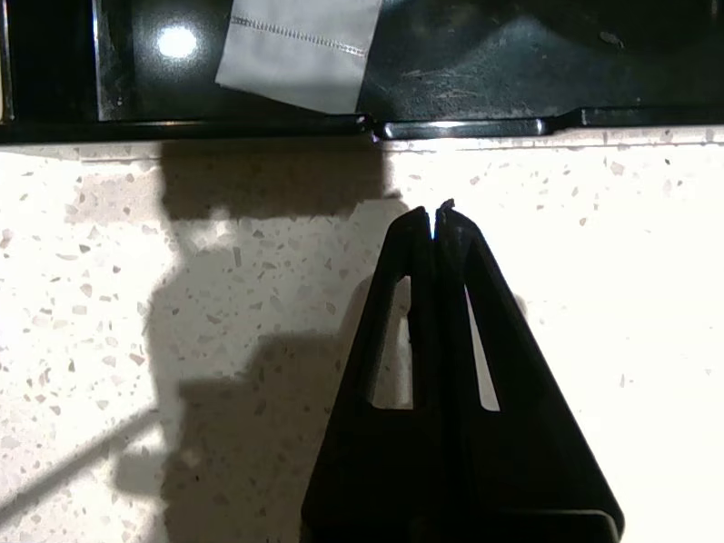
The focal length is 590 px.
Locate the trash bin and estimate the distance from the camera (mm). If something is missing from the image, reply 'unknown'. unknown
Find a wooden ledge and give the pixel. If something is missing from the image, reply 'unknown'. unknown
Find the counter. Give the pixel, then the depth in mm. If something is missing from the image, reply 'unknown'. (x=619, y=241), 182mm
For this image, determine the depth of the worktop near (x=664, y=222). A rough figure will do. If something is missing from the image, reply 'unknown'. ~181mm.
